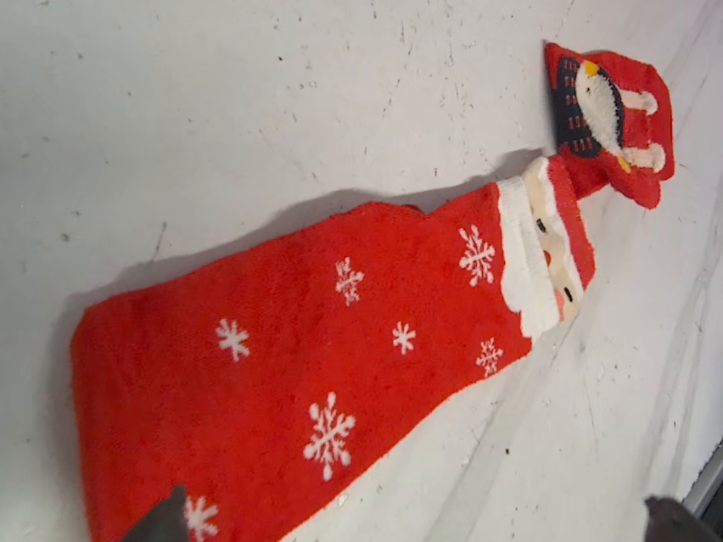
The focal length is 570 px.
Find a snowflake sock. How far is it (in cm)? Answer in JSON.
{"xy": [255, 375], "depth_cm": 17.1}
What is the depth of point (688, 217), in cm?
44.3
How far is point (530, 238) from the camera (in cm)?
26.7
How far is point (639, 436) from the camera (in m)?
0.344
